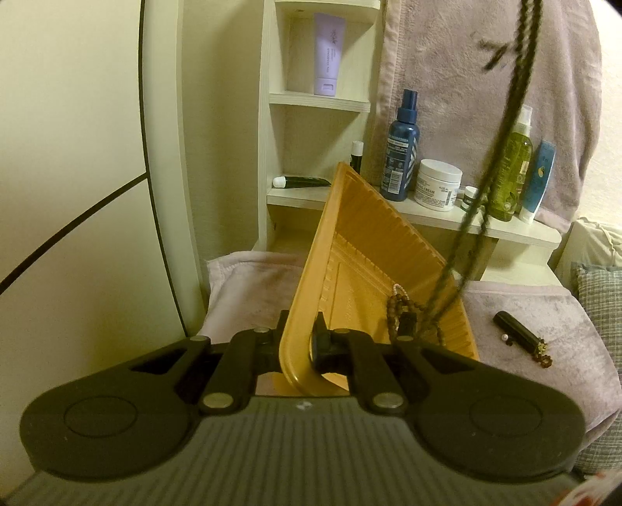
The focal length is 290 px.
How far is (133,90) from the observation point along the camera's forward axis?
12.84 inches

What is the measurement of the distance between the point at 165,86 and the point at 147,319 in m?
0.401

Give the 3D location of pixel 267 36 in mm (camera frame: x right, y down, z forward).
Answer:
(-43, -234, 258)

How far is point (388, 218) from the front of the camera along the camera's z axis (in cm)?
32.3

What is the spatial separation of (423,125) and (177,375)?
40.7 centimetres

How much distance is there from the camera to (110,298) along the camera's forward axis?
363mm

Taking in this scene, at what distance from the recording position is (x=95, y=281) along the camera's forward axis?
0.328m

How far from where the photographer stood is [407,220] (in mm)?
363

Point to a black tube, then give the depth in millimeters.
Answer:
(517, 331), 290 millimeters

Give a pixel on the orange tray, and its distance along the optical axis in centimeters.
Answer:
(373, 249), 34.5 centimeters

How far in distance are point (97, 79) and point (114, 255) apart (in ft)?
0.835

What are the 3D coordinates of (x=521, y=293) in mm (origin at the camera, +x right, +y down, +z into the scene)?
(349, 76, 370)

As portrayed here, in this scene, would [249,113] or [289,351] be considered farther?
[249,113]

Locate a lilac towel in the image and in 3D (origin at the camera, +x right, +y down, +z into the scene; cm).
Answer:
(536,307), at (36.4, 9.6, 34.4)

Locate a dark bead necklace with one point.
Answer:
(507, 129)

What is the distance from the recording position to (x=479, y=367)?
66 millimetres

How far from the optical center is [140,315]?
44.8cm

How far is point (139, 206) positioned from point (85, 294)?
0.171 m

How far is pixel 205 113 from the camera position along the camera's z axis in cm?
41.0

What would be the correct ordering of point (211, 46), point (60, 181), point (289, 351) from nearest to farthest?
point (289, 351), point (60, 181), point (211, 46)

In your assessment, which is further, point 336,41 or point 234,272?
point 234,272
